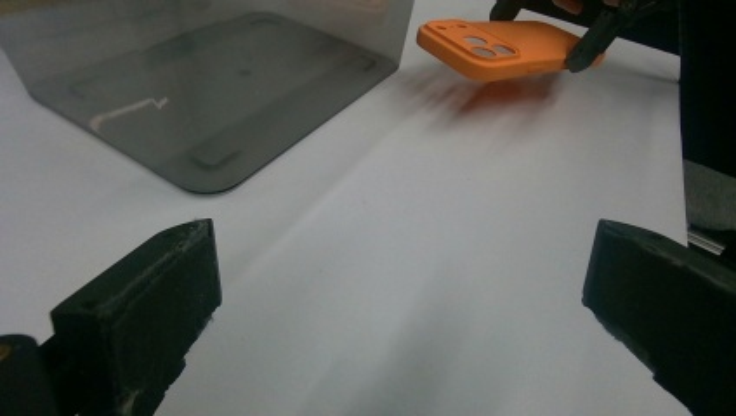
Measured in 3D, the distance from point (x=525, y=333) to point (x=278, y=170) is 15.6cm.
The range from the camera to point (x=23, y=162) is 19.6cm.
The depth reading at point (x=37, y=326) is 14.4cm.
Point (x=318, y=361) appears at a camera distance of 15.1cm.
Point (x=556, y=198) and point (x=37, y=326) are 27.3cm apart.
